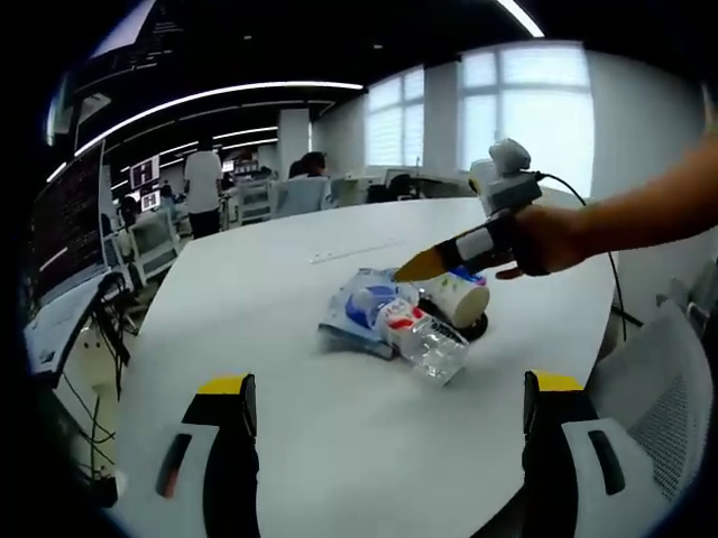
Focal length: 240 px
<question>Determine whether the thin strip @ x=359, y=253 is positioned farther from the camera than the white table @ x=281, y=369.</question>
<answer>Yep</answer>
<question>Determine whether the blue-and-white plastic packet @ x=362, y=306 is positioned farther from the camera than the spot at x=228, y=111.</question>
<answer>Nope</answer>
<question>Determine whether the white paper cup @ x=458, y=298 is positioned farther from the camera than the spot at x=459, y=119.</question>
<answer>Nope</answer>
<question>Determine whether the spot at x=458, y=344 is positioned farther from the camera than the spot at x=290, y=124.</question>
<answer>Nope</answer>
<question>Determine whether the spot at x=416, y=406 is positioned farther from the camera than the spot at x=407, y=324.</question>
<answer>Nope</answer>
